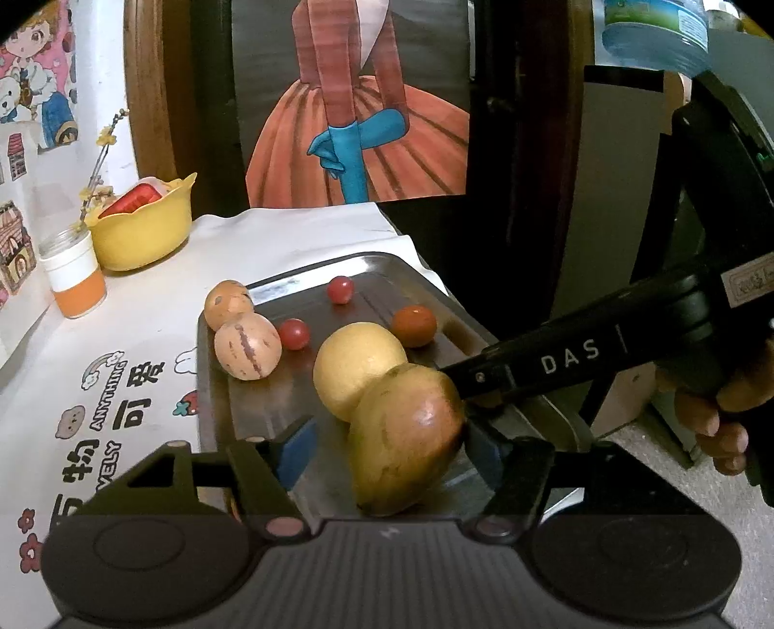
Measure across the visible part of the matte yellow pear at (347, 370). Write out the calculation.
Physical size ≈ 5.6 cm
Endpoints: (320, 399), (387, 329)
Apparent size = sqrt((387 - 320)^2 + (399 - 329)^2) = 97 px
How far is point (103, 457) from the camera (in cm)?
18.2
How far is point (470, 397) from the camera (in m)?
0.146
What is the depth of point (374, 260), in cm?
37.0
